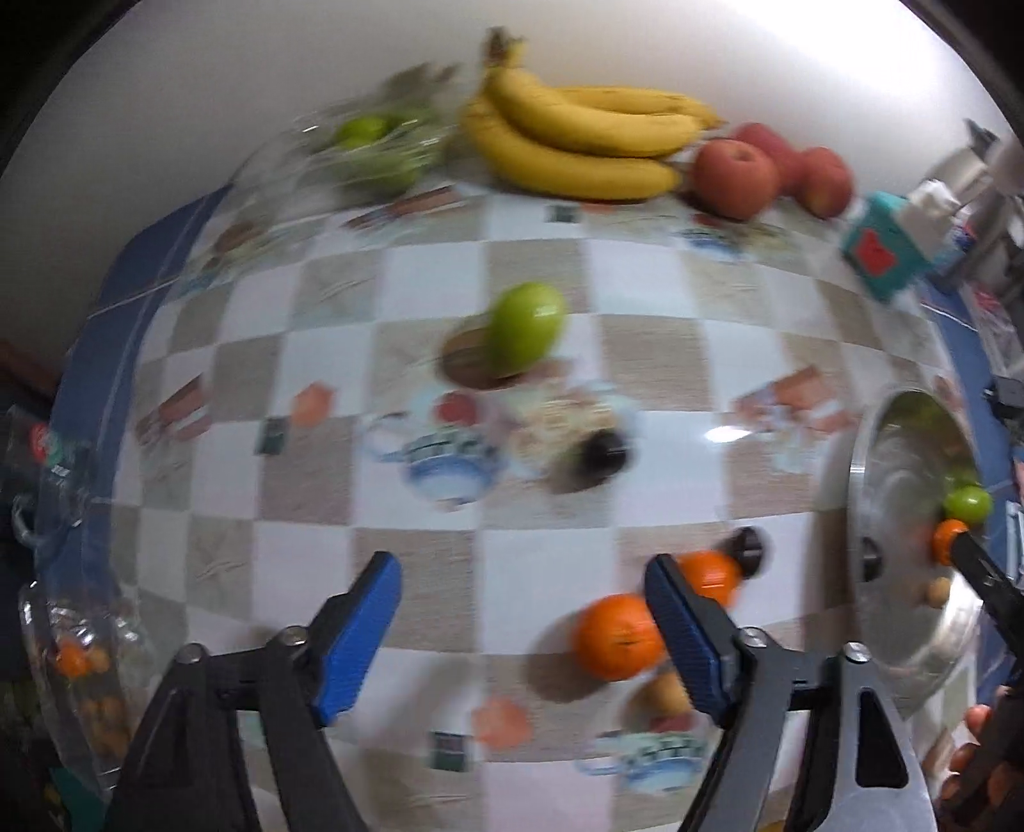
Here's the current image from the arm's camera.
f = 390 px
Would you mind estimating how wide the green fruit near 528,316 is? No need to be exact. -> 35 mm
